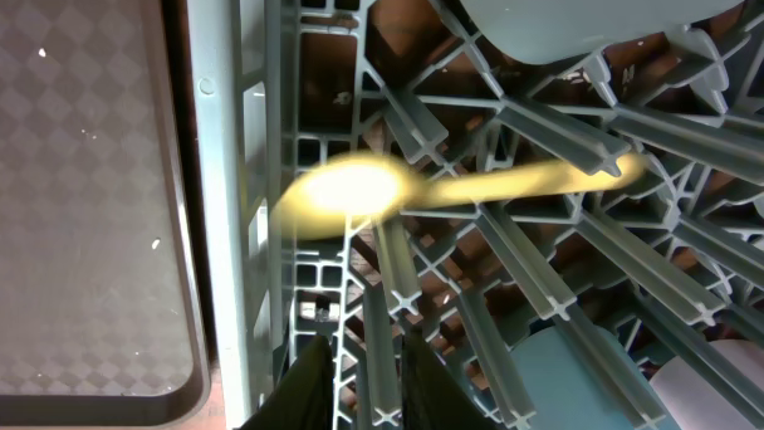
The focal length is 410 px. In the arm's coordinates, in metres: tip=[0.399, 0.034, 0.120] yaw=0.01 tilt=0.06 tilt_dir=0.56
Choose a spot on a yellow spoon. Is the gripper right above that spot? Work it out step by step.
Yellow spoon: pixel (366, 184)
Going straight down, the gripper lands at: (348, 223)
Offset right in the image ≈ 0.008 m
Offset up in the image ≈ 0.017 m
Image right, in the arm's axes = (cos(yaw), sin(yaw)) = (cos(0.01), sin(0.01)) = (1.000, 0.010)
Image up, in the arm's axes = (-sin(yaw), cos(yaw)) = (-0.010, 1.000)
Move = offset right × image right + offset up × image up = 0.008 × (1.000, 0.010) + 0.017 × (-0.010, 1.000) = (0.008, 0.017) m
Target = tip + move = (0.399, 0.034) + (0.008, 0.017) = (0.407, 0.051) m
Distance to move = √(0.008² + 0.017²) = 0.019 m
Lined up (within 0.02 m)? 0.019 < 0.02, so yes
